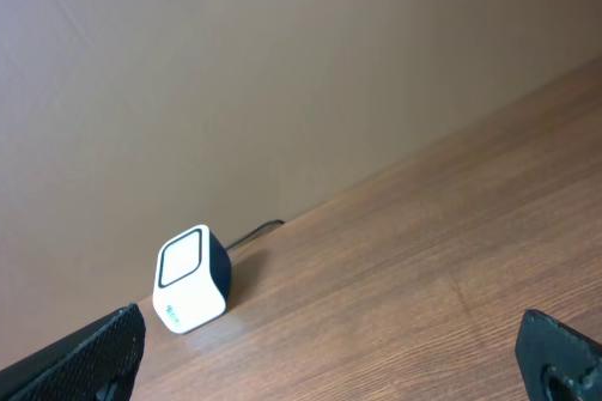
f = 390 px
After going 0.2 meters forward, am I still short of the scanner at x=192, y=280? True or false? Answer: True
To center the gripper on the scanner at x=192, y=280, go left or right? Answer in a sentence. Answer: Measured against the claw, the scanner at x=192, y=280 lies left.
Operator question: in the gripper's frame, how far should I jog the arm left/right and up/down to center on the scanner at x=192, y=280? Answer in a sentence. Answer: You'd move 0.178 meters to the left and 0.244 meters down.
